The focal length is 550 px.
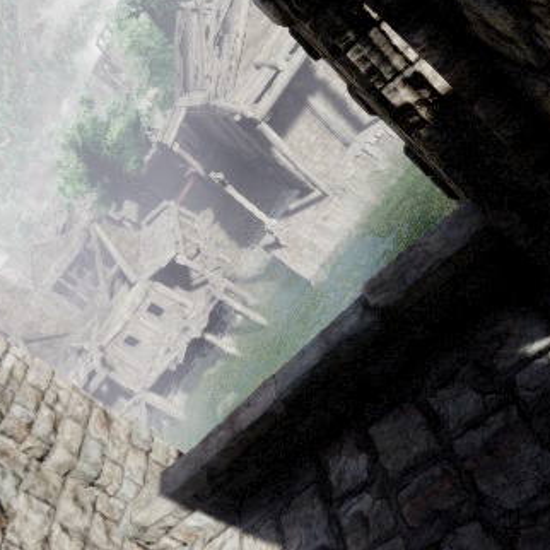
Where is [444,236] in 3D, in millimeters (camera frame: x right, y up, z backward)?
(1418, 279, -5202)

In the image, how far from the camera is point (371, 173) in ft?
88.4

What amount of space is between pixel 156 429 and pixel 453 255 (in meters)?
27.5

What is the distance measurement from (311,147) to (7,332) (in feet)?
98.8

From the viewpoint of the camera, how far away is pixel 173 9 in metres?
42.3

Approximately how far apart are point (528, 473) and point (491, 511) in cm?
36

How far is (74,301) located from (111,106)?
2253cm

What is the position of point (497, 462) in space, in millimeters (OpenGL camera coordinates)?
(1588, -1393, -4158)

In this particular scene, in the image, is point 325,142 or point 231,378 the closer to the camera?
point 231,378

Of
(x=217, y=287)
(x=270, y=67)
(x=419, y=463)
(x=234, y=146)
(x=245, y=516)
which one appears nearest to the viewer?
(x=419, y=463)

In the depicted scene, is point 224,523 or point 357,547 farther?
point 224,523

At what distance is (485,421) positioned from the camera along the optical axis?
4.48 m

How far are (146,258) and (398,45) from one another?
27983 millimetres

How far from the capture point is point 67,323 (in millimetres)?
46139

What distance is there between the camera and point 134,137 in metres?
46.1

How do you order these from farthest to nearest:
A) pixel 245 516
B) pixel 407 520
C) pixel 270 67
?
pixel 270 67 → pixel 245 516 → pixel 407 520

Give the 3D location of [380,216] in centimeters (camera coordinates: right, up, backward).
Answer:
(414, 223, -2468)

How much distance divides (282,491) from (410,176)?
20.6 meters

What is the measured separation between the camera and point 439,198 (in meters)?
21.9

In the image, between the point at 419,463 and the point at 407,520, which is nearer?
the point at 407,520

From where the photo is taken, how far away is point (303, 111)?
89.8 feet

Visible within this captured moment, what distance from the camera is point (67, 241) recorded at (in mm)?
55265

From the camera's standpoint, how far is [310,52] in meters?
5.58
